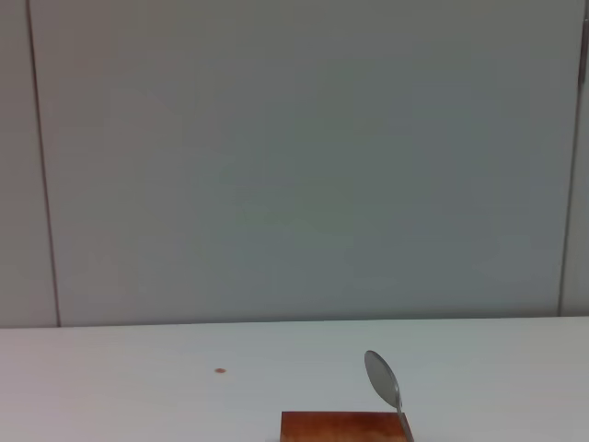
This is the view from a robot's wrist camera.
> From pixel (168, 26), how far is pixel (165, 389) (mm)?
246mm
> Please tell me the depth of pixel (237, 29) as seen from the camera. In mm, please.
399mm
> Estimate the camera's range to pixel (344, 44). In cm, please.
40.3cm
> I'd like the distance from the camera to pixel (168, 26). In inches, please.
15.6in
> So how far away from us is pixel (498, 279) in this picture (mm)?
450mm
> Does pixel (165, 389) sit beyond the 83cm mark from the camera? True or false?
false
